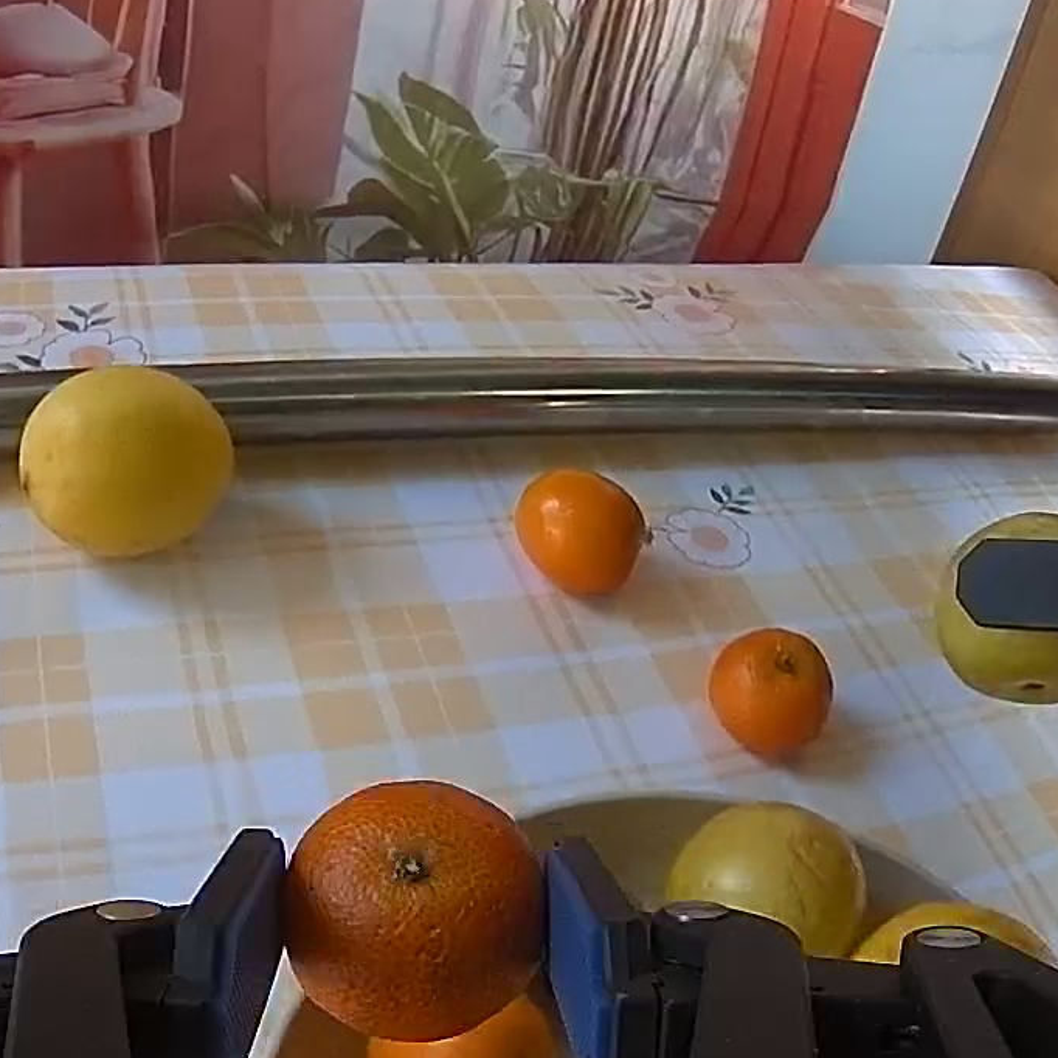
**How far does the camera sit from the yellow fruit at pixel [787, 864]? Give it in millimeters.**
233

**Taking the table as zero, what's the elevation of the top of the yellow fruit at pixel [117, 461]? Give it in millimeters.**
51

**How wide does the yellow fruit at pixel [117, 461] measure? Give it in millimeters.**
56

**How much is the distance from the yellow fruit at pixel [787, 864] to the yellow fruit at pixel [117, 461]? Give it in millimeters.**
198

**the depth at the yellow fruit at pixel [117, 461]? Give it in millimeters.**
306

